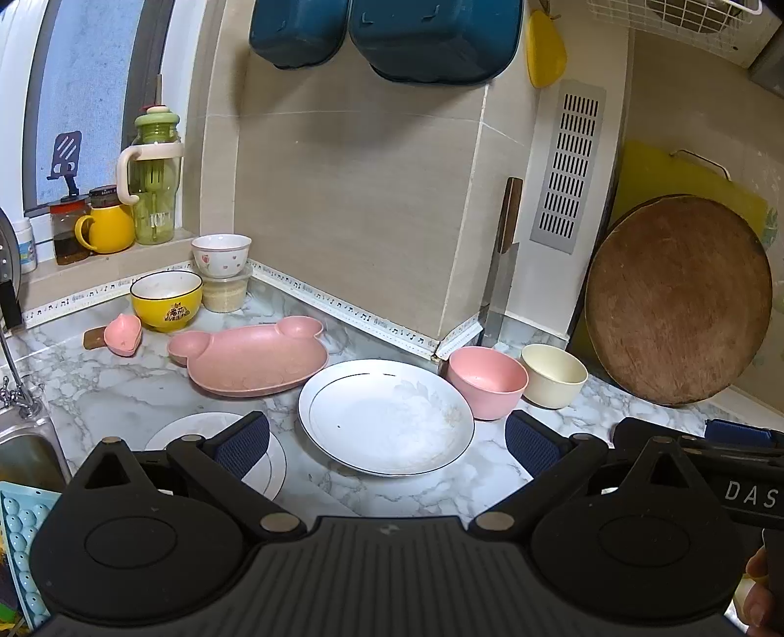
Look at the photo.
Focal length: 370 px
(1) Direction in the image for moving the large white plate at (x=382, y=416) to the container at (x=224, y=295)? Answer up or down.
Solution: up
(2) the spot where the container at (x=224, y=295) is: what camera-relative move (left/right, up/down, forward/back) gets the yellow bowl at (x=167, y=299) there?
Solution: 4.0 centimeters right; 1.5 centimeters up; 13.0 centimeters forward
(3) Can you tell me if the large white plate at (x=382, y=416) is right or left of the container at (x=224, y=295) in this shot?
Solution: right
(4) Is the large white plate at (x=382, y=416) less than 40 centimeters wide?
Solution: yep
